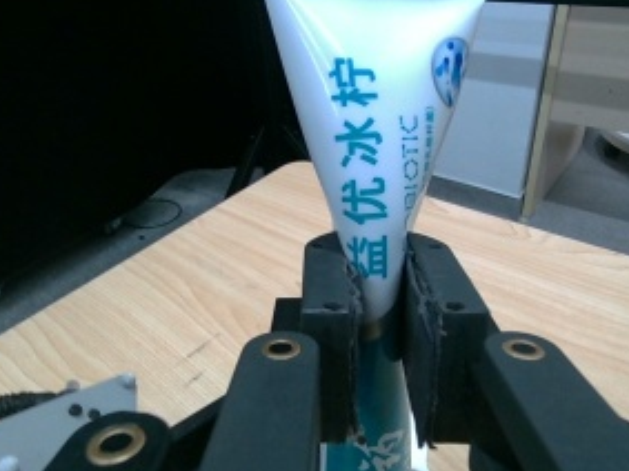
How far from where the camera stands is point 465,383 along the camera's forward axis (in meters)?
0.076

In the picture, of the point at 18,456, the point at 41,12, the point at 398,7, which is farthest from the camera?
the point at 41,12

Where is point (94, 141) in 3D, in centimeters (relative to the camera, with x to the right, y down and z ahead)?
(-64.1, -27.6, 143.2)

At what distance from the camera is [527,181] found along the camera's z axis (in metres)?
1.423

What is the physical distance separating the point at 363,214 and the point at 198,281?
0.364 metres

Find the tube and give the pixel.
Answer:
(372, 143)

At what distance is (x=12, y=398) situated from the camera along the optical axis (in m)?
0.184

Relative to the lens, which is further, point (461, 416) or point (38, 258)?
point (38, 258)

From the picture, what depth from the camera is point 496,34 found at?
1281 mm

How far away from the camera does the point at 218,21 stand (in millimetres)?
1609

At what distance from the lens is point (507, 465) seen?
65 mm

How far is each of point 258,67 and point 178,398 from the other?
1286 millimetres

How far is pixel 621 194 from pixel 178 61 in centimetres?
149.0

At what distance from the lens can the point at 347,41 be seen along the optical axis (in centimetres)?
7.8

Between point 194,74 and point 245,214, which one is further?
point 194,74

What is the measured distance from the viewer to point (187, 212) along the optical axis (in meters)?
1.739

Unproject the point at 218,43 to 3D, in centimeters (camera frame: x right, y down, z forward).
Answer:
(-31.9, -64.7, 164.1)

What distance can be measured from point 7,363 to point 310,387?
0.394 m
